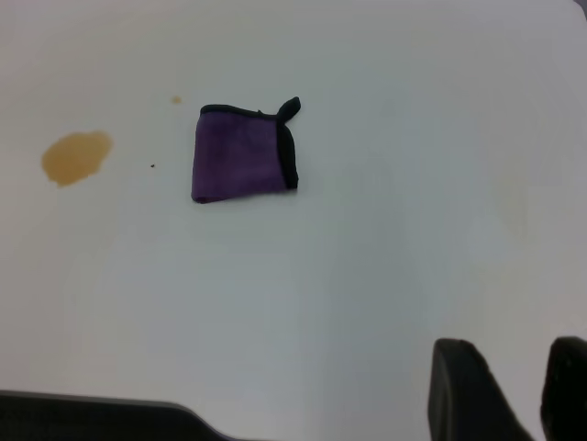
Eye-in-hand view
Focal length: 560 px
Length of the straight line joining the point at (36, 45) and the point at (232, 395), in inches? 19 in
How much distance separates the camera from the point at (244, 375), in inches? 19 in
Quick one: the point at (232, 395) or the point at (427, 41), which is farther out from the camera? the point at (427, 41)
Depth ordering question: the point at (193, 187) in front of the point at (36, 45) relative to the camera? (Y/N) Y
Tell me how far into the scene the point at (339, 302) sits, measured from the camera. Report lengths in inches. 20 in
